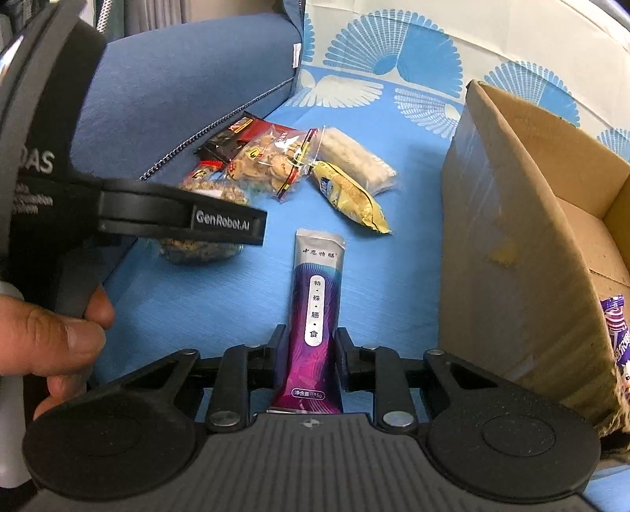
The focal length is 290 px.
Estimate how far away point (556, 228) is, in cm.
7.6
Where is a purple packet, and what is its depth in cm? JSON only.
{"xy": [309, 388], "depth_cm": 12.3}
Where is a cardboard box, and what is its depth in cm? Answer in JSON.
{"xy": [536, 198], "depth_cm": 9.3}
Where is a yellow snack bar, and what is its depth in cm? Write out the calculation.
Location: (342, 191)
Endpoints: (340, 211), (361, 187)
Apparent size = √((361 − 340)² + (211 − 187)²) = 32 px
True size ≈ 2.9 cm
Depth = focal length × true size / apparent size = 290 × 2.9 / 32 = 26.3 cm
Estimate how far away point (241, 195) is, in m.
0.221
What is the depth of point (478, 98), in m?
0.197
